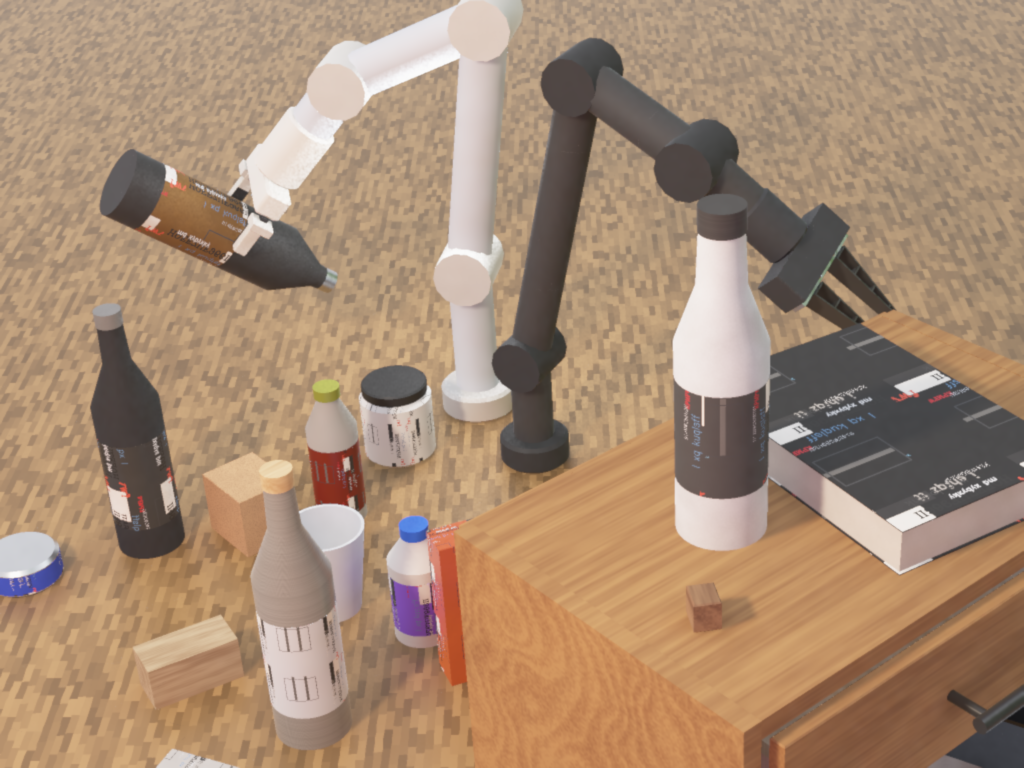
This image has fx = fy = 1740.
the camera and the bottle @ 298,622 more than 0.8 meters apart?
yes

Which is farther away in this picture, the can @ 28,564 or the spot at pixel 765,412? Use a full sentence.
Between the can @ 28,564 and the spot at pixel 765,412, the one lying at greater depth is the can @ 28,564.

Less than 3 meters from the camera: is that where the box @ 237,503 is?
yes

Given the spot at pixel 58,129 and the spot at pixel 606,105, return the one farther from the camera. Use a full sentence.
Between the spot at pixel 58,129 and the spot at pixel 606,105, the object deeper in the scene is the spot at pixel 58,129.

what is distance of the spot at pixel 88,333 to the camera
A rough figure will do. Use a full sentence.
The spot at pixel 88,333 has a depth from the camera of 2.5 meters.

Would you say the spot at pixel 257,19 is behind the spot at pixel 332,635, depth-wise, from the camera's view?
yes

Does the spot at pixel 602,92 fall at a range of less than 3 meters from the camera?
yes

What is the distance between the can @ 28,564 and the bottle @ 298,622, measured point to point? A rough figure will do. Use a full sentence.
The distance separating the can @ 28,564 and the bottle @ 298,622 is roughly 0.5 meters.

